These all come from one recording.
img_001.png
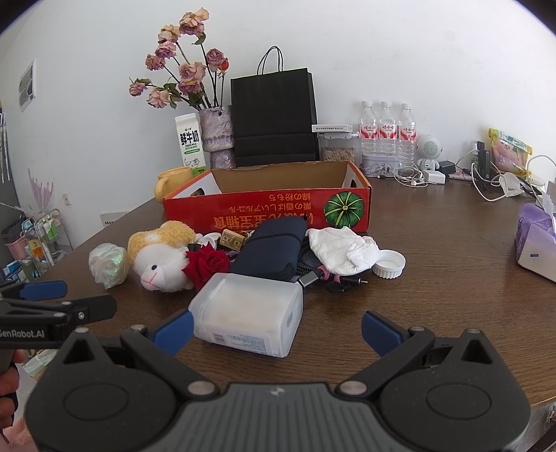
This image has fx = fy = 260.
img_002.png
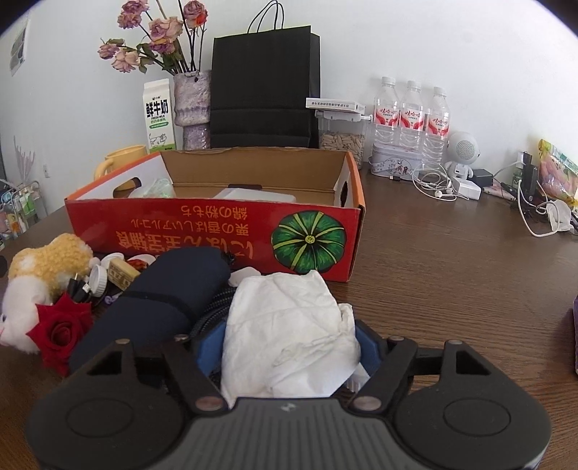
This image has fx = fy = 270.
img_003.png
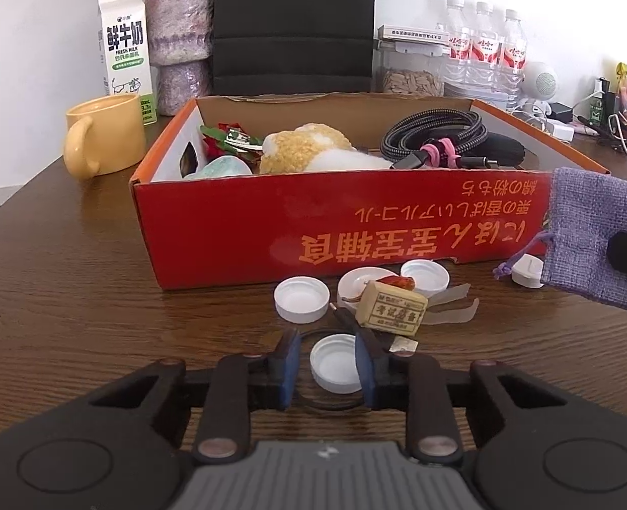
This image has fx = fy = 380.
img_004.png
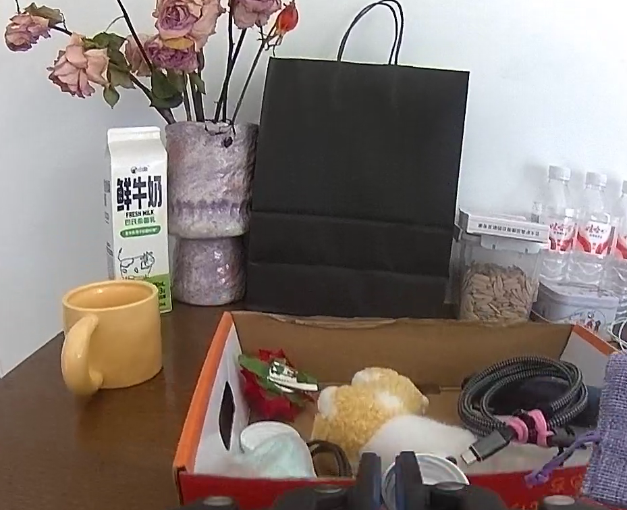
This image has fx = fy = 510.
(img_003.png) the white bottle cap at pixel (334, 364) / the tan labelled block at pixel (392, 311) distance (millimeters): 39
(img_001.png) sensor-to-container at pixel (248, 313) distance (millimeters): 195
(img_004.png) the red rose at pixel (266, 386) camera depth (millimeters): 378
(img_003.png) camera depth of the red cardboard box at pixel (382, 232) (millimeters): 212
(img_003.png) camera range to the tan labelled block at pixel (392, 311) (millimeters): 179
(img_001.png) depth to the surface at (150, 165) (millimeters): 1006
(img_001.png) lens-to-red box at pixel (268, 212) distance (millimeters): 380
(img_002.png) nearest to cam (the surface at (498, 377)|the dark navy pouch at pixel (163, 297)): surface at (498, 377)
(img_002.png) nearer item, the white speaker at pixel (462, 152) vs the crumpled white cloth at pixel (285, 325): crumpled white cloth
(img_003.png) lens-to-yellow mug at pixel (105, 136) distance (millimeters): 352
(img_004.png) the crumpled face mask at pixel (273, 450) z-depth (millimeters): 238
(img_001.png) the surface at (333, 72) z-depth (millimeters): 672
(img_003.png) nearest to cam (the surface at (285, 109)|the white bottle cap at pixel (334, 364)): white bottle cap at pixel (334, 364)
